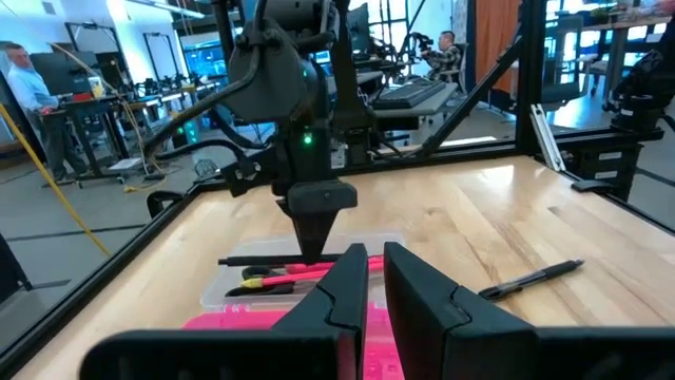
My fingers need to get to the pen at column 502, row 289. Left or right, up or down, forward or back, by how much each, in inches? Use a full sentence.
The end effector reaches the pen at column 502, row 289 with its fingertips after moving 6.1 in right, 6.1 in down and 7.8 in forward.
